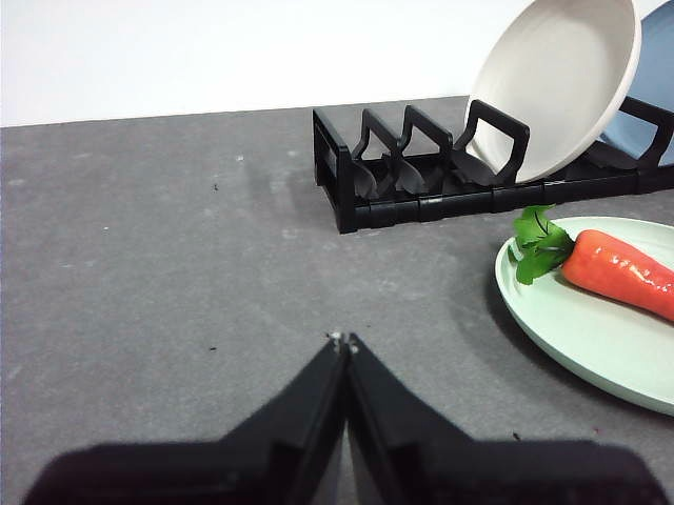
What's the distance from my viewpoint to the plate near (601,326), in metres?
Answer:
roughly 0.313m
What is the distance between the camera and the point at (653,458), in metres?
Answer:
roughly 0.237m
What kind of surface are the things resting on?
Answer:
A flat, dark grey surface
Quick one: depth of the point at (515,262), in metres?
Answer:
roughly 0.353m
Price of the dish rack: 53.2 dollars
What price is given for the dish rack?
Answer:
53.2 dollars
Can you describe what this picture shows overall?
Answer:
A black rack holds a white dish and a blue dish upright towards the back right. In front of it, a toy-like orange-red carrot with a green leafy top lies on a pale green plate. Dark gripper fingers reach in from the bottom edge, and much of the left side is empty.
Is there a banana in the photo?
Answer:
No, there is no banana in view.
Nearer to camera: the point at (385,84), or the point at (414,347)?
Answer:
the point at (414,347)
